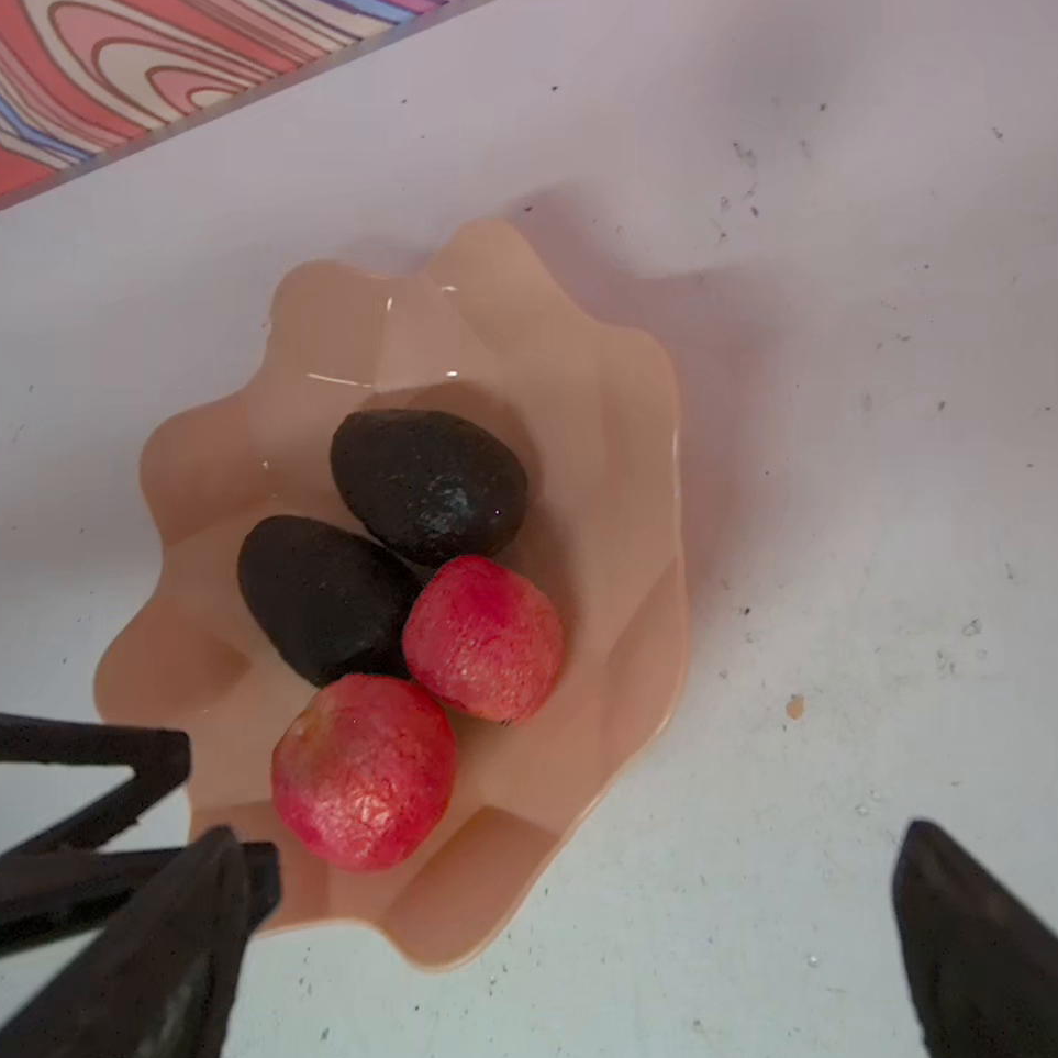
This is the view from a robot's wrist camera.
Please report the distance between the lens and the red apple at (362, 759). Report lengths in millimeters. about 233mm
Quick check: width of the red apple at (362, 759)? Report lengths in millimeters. about 55mm
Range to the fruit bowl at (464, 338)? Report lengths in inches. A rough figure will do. about 13in
